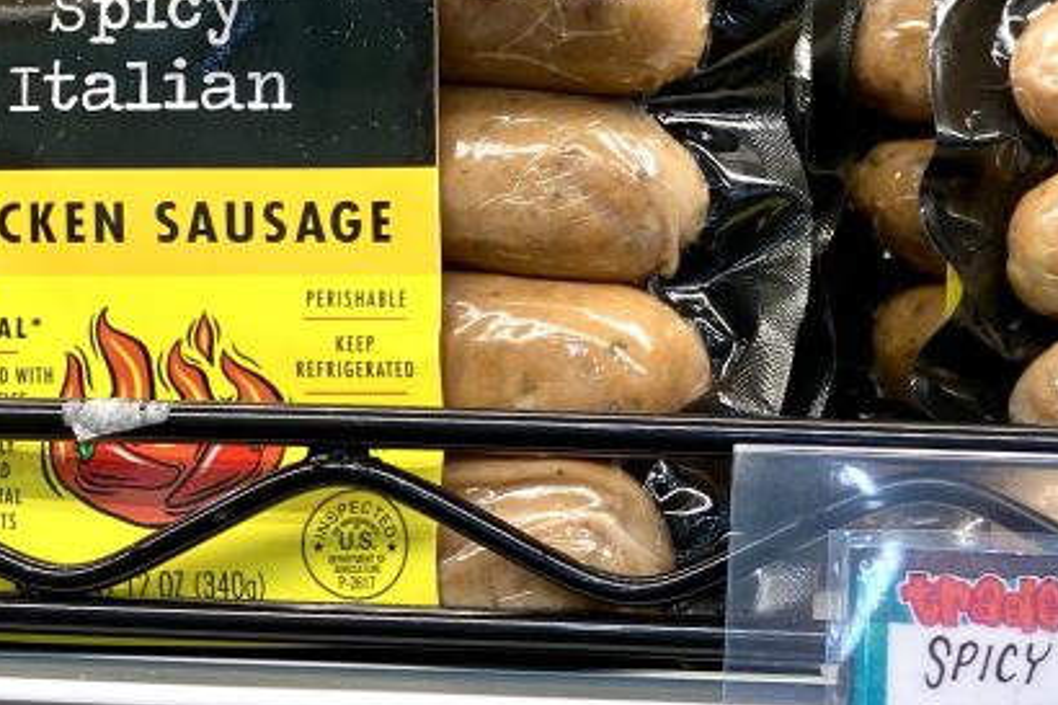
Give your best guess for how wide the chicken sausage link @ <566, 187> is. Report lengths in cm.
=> 2.8
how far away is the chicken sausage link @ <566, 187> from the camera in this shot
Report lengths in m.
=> 0.375
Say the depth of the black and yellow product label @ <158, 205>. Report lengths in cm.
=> 36.7
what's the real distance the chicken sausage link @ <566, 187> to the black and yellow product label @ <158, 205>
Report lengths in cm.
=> 6.1
